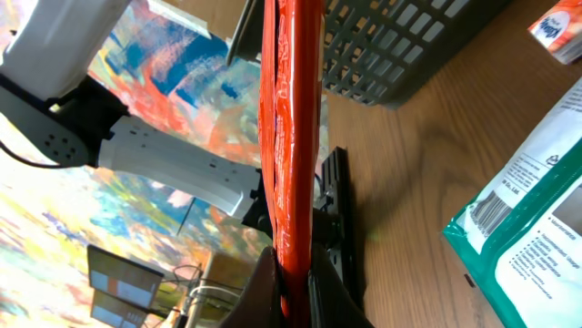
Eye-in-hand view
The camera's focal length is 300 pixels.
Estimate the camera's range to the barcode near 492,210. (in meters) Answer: Relative to the camera, the barcode near 492,210 sits at a depth of 0.234 m.
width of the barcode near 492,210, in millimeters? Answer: Width-wise, the barcode near 492,210 comes in at 28 mm.
